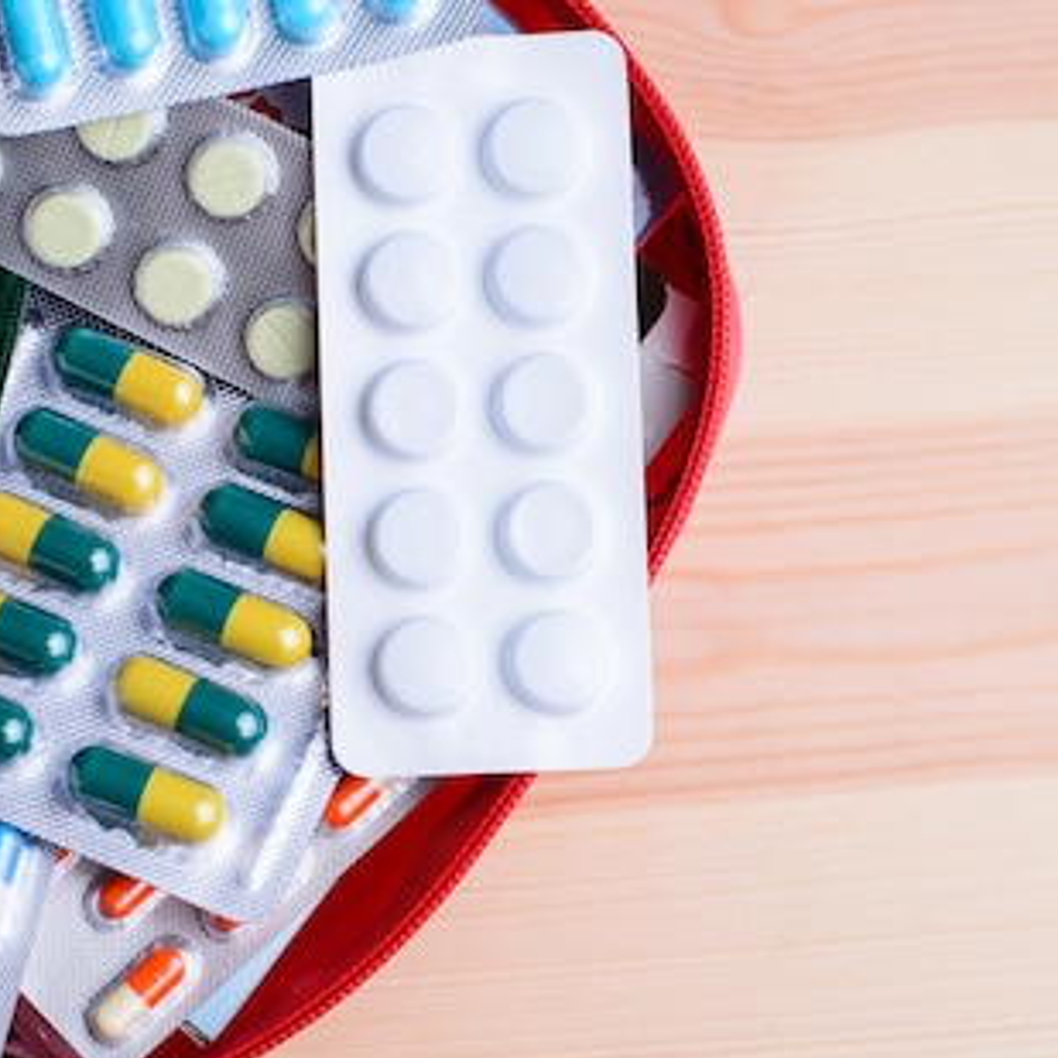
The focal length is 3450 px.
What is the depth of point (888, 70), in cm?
45.9
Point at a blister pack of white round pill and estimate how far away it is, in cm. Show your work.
Location: (484, 409)
Endpoints: (477, 39), (491, 772)
Apparent size = sqrt((491 - 477)^2 + (772 - 39)^2) = 733 px
Actual size: about 9.0 cm
Depth = focal length * actual size / apparent size = 3450 * 9.0 / 733 = 42.4 cm
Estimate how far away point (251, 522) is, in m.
0.422
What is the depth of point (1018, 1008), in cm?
45.4
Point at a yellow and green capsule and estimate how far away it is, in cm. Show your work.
Location: (234, 618)
Endpoints: (155, 587), (309, 652)
Apparent size = sqrt((309 - 155)^2 + (652 - 587)^2) = 167 px
Actual size: about 2.0 cm
Depth = focal length * actual size / apparent size = 3450 * 2.0 / 167 = 41.3 cm
